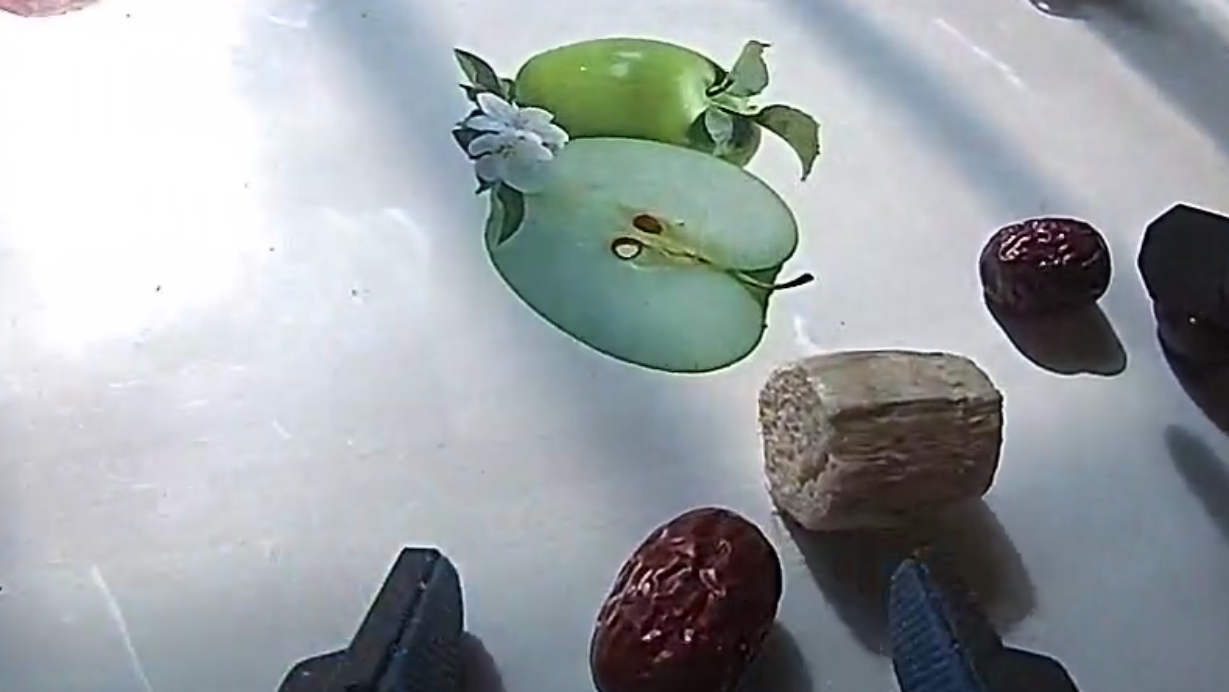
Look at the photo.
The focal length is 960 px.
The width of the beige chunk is 0.037 m.
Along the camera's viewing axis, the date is 0.117 m out.
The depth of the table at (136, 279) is 0.146 m.
